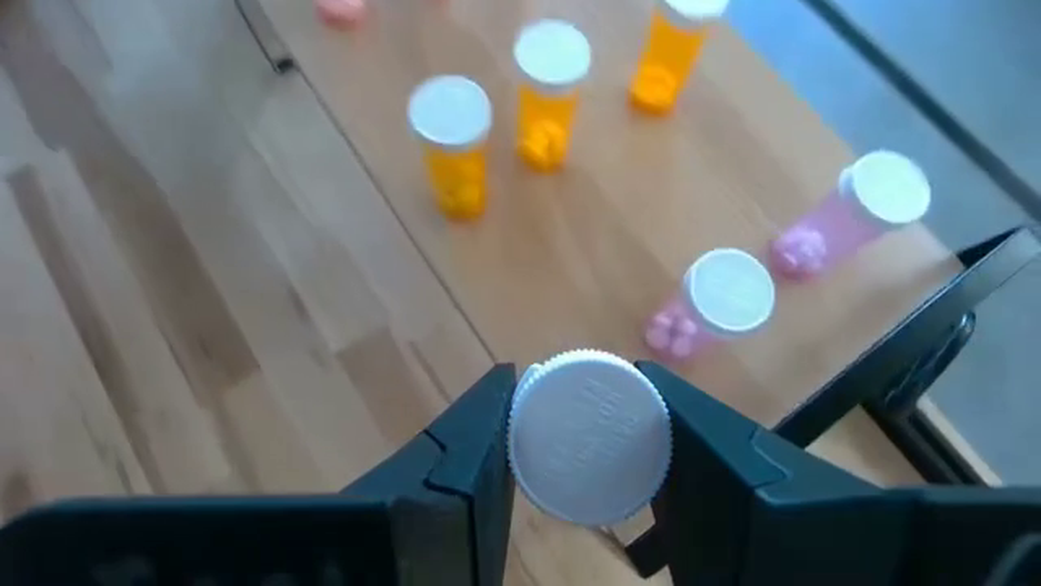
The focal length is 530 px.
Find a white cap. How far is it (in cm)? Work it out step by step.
Position in the image: (591, 433)
Edges: (589, 350), (589, 524)
Size in pixels = 524 - 350 = 174 px
Real size ≈ 2.7 cm
Depth = focal length * real size / size in pixels = 530 * 2.7 / 174 = 8.2 cm
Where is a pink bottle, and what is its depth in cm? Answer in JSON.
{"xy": [875, 202], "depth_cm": 16.9}
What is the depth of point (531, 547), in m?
0.324
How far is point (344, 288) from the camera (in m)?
0.367
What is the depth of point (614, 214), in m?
0.232
